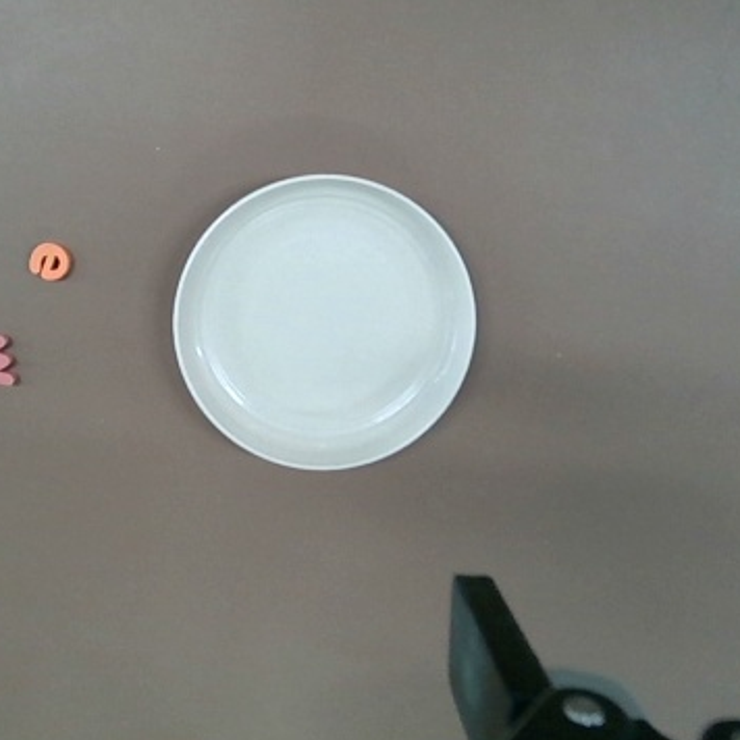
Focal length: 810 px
**Question:** Can you see a beige plate? Answer yes or no.
**Answer:** Yes.

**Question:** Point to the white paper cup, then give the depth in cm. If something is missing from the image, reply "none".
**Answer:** none

